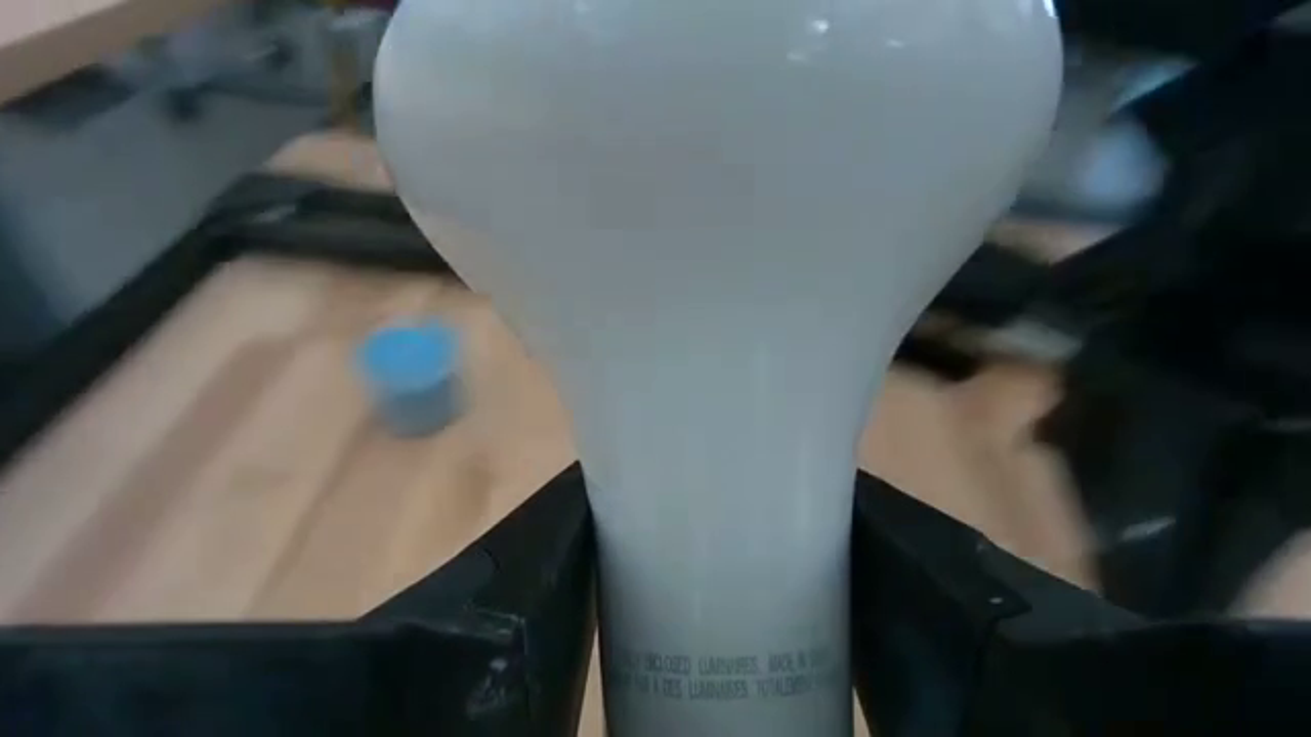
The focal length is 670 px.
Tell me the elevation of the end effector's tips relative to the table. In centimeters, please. approx. 17.6 cm
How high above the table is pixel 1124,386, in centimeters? approx. 15.4 cm
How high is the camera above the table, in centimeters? approx. 26.4 cm
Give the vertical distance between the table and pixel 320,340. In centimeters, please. approx. 0.0 cm
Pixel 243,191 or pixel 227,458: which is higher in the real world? pixel 243,191
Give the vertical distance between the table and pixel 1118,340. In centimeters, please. approx. 16.1 cm
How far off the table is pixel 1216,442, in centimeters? approx. 15.1 cm
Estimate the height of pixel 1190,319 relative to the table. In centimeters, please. approx. 17.0 cm
